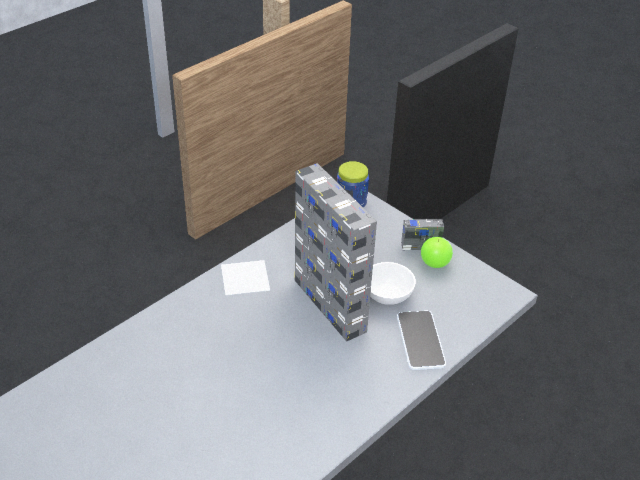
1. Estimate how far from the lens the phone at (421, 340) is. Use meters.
1.81 m
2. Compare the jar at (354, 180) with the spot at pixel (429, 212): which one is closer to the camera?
the jar at (354, 180)
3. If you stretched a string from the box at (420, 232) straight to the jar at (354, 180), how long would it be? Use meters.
0.21 m
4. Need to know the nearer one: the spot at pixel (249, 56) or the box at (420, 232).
the box at (420, 232)
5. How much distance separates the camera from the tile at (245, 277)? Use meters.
1.95 m
